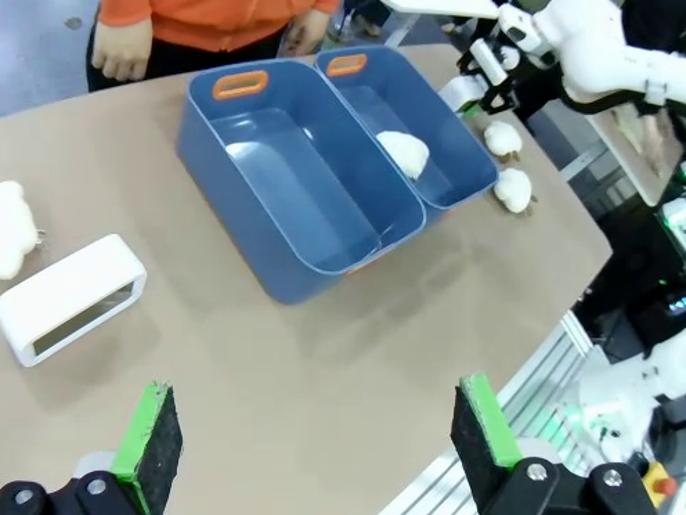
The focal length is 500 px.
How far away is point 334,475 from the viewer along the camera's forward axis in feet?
1.590

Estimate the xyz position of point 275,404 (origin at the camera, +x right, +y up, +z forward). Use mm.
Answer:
(-67, -150, 491)

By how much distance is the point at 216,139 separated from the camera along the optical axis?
49.5 centimetres

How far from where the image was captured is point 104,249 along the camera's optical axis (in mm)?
406

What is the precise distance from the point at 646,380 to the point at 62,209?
977mm

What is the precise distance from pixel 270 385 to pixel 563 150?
9.535 ft

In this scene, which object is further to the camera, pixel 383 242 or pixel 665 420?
pixel 665 420

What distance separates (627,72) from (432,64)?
43.5cm

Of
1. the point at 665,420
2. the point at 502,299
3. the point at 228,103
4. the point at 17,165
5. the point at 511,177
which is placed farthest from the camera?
the point at 665,420

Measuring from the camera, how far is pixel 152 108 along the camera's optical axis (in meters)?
0.588

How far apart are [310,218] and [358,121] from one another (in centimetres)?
13.7

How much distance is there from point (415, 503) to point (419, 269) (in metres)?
0.342

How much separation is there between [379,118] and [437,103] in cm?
9.9

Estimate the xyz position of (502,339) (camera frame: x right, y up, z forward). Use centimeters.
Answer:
(23.3, -11.9, 69.9)

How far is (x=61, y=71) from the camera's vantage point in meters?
1.573

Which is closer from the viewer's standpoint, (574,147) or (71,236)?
(71,236)

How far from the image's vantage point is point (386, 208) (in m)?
0.631

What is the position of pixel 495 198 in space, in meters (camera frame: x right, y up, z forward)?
(0.270, 0.103, 0.855)

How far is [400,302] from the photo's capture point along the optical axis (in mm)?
636

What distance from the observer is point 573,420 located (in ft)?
2.921

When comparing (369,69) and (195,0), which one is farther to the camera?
(369,69)

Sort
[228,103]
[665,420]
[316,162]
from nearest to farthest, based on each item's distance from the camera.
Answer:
[228,103]
[316,162]
[665,420]

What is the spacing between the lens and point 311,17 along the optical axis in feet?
2.764
